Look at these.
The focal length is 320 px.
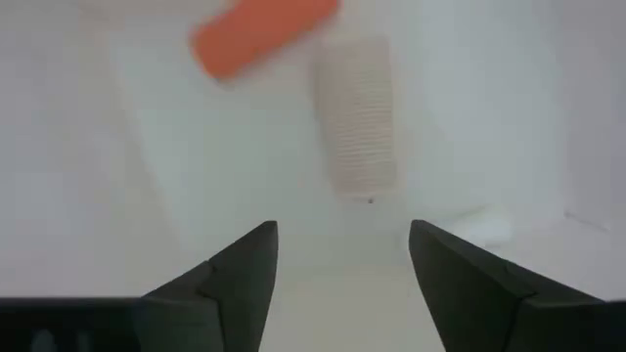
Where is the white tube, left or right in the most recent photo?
right
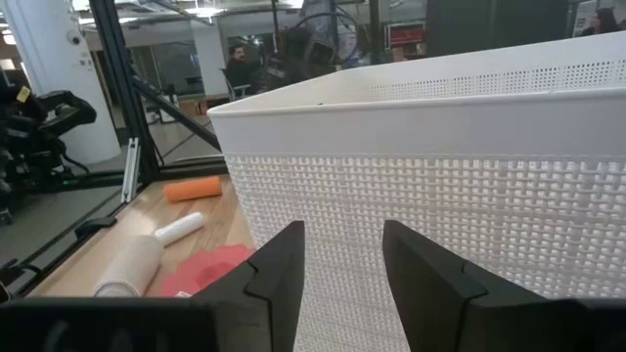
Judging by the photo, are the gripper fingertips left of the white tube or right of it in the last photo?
right
